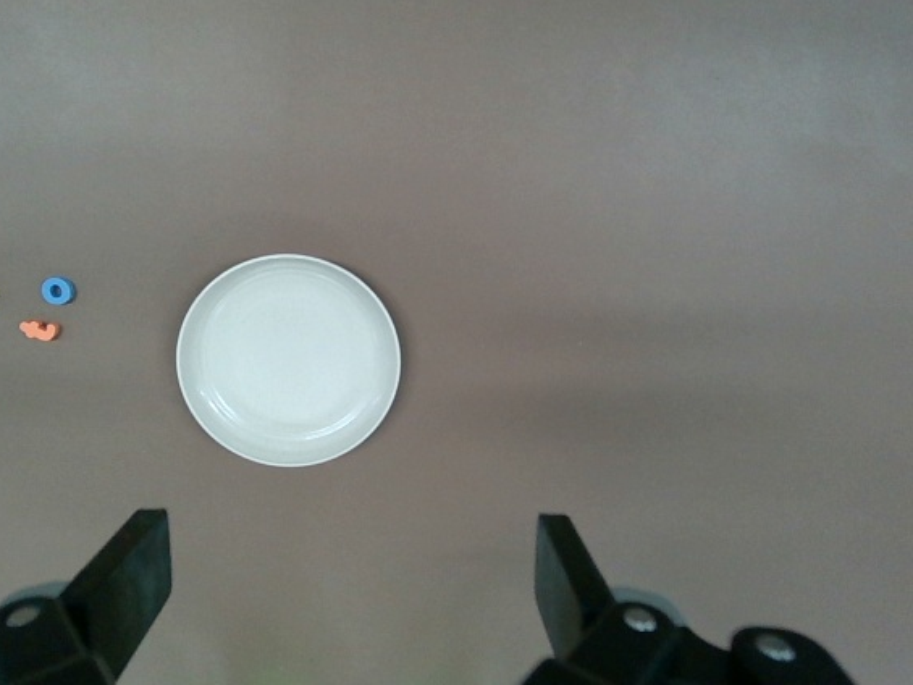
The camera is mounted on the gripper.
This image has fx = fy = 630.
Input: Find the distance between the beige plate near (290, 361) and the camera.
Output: 57.7cm
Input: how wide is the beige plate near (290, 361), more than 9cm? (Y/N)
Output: Y
